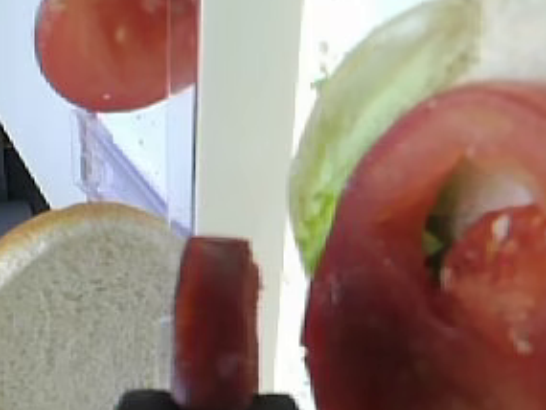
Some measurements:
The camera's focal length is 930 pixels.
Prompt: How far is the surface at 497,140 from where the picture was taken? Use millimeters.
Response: 129 mm

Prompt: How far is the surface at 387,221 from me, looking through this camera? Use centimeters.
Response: 15.2 cm

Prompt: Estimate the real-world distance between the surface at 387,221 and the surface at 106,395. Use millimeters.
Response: 179 mm

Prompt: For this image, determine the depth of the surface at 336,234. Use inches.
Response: 6.4 in

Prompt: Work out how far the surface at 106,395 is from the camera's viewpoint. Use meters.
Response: 0.304 m

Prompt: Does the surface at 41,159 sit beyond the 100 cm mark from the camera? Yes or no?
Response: no

